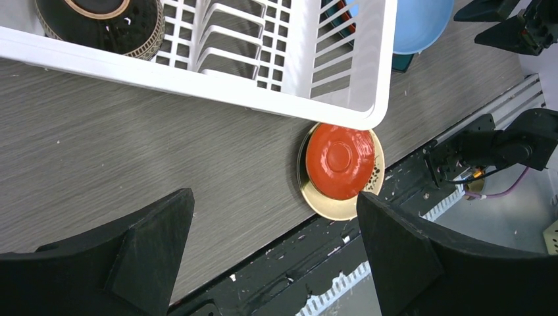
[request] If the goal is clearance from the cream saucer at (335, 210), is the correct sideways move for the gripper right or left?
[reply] Left
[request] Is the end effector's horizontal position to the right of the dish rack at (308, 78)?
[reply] No
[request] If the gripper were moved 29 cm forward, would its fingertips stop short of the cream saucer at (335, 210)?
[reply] No
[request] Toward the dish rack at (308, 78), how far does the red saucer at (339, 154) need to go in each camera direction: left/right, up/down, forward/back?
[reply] Left: 4.8 cm; up: 9.9 cm; back: 3.4 cm
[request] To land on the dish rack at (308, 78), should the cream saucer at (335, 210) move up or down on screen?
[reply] Up
